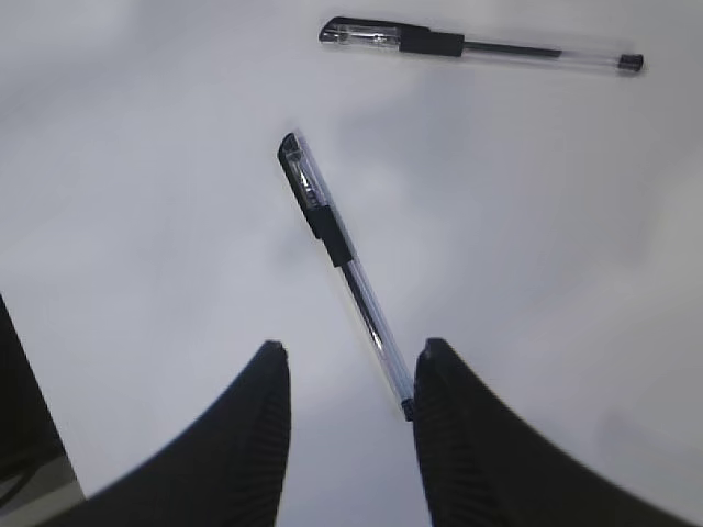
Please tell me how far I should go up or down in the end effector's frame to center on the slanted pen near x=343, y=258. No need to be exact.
Down: 43 mm.
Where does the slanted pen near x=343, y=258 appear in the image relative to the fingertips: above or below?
Above.
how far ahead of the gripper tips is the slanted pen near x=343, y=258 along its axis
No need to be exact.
~137 mm.
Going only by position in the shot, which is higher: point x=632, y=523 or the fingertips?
The fingertips.
